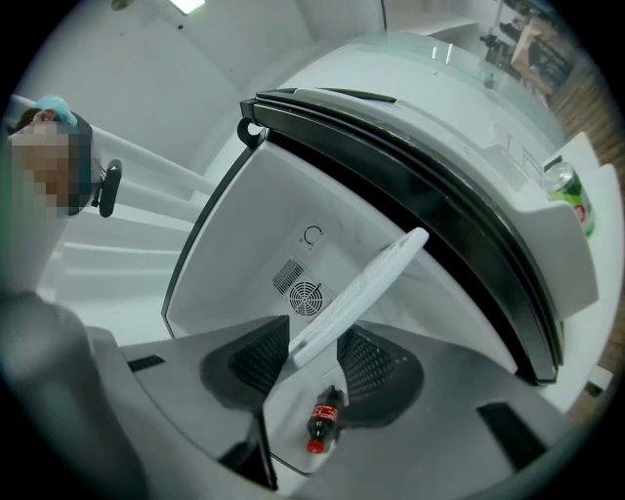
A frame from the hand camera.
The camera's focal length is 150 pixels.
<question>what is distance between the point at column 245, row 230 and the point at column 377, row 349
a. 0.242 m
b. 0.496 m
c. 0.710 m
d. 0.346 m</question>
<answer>a. 0.242 m</answer>
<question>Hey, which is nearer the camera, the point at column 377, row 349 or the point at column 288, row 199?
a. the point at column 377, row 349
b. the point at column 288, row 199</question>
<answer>a. the point at column 377, row 349</answer>
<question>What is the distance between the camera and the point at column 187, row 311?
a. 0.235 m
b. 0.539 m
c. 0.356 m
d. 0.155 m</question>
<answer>a. 0.235 m</answer>
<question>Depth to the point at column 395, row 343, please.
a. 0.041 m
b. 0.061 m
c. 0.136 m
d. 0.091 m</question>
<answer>b. 0.061 m</answer>
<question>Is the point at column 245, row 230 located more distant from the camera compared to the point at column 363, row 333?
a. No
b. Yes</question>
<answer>b. Yes</answer>
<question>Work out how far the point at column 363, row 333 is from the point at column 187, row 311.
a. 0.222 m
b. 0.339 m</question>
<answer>b. 0.339 m</answer>
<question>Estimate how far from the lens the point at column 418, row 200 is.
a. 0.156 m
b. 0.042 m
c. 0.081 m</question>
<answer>c. 0.081 m</answer>
